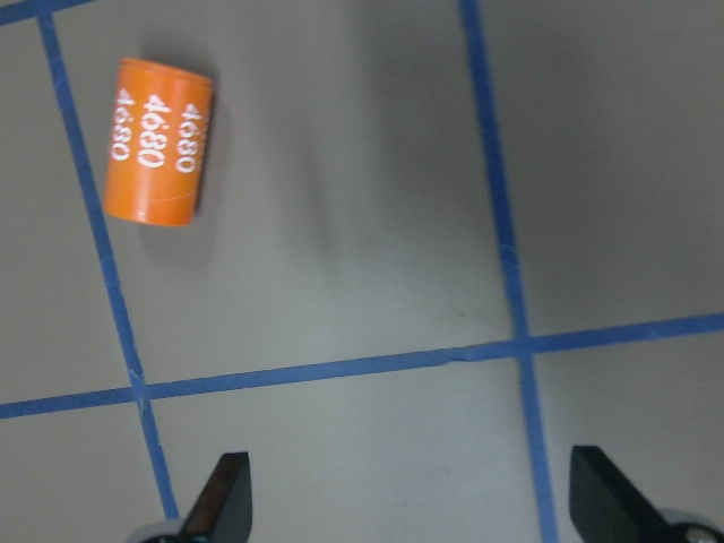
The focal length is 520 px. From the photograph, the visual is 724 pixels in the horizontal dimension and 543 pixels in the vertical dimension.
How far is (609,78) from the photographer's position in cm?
26.8

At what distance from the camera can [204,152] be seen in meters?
0.301

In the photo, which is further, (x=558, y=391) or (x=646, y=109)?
(x=558, y=391)

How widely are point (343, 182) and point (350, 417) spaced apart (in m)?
0.140

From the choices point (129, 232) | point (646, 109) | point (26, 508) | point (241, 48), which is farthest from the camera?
point (26, 508)

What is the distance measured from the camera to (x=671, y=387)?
284 mm

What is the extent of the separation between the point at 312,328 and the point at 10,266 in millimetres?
197

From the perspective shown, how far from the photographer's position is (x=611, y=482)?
0.123 m

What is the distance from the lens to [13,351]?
338 mm

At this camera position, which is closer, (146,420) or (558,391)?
(558,391)

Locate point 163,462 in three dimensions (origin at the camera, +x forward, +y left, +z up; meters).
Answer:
(0.338, 0.130, -0.122)

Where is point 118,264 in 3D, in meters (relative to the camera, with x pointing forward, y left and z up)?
(0.320, 0.151, 0.006)

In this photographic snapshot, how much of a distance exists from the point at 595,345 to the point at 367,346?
12.7cm

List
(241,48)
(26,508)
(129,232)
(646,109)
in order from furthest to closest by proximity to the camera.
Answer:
(26,508), (129,232), (241,48), (646,109)

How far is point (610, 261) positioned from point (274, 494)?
0.801 ft

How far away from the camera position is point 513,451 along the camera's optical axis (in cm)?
30.9

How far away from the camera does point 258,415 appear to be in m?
0.324

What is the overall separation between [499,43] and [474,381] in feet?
0.607

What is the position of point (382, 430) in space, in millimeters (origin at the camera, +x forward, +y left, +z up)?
(316, -11, -94)

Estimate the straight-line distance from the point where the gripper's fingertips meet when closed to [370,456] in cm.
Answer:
16.8

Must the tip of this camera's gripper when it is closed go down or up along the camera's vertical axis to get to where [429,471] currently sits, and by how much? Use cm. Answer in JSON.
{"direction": "down", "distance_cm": 6.2}

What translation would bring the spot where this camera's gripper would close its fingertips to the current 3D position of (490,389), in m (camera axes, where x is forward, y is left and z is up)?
(0.144, -0.060, -0.010)

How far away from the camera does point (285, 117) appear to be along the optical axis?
29.4 cm

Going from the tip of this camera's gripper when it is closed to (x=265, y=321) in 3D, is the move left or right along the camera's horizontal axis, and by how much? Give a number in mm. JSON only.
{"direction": "left", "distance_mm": 72}

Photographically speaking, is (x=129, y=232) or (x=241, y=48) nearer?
(x=241, y=48)

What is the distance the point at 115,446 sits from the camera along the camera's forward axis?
339 millimetres

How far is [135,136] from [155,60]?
0.181 ft
